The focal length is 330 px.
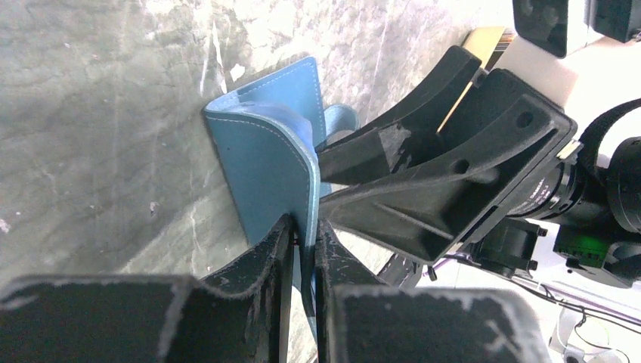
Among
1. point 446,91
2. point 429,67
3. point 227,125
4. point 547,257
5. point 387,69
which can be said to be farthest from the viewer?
point 547,257

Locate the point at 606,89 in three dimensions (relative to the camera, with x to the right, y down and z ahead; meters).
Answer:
(0.137, -0.045, 0.154)

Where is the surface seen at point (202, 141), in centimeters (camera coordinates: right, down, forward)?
(-5.4, -1.9, 15.1)

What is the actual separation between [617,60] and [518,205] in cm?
8.1

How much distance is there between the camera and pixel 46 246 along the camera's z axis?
0.365ft

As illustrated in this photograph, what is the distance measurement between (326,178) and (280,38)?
84 millimetres

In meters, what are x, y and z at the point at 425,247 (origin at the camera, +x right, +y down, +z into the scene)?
(0.061, 0.037, 0.188)

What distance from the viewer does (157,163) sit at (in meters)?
0.136

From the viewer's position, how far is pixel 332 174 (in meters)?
0.204

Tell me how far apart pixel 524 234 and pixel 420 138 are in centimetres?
34.4

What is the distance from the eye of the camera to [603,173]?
0.194 metres

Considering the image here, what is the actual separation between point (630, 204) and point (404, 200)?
124 millimetres

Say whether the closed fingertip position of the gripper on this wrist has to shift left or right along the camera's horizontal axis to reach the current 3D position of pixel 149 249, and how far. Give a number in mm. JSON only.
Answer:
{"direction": "left", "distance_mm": 69}

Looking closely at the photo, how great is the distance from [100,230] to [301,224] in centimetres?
7.7

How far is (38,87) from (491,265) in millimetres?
515

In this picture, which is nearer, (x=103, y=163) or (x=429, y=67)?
(x=103, y=163)

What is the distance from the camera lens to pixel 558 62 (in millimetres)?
157

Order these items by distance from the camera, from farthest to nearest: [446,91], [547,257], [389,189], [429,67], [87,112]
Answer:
[547,257], [429,67], [446,91], [389,189], [87,112]

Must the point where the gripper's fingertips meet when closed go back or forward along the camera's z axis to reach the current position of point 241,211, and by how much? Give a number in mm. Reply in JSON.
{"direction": "forward", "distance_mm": 23}

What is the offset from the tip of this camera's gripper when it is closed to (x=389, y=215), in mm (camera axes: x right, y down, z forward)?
(44, 0, 28)

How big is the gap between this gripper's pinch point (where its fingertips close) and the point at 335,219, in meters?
0.028

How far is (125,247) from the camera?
13.4 cm

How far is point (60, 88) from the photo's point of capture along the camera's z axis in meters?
0.104

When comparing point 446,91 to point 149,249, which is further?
point 446,91

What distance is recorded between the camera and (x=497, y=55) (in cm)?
40.9

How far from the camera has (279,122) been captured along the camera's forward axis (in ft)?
0.422

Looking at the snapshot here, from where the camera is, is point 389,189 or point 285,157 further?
point 389,189
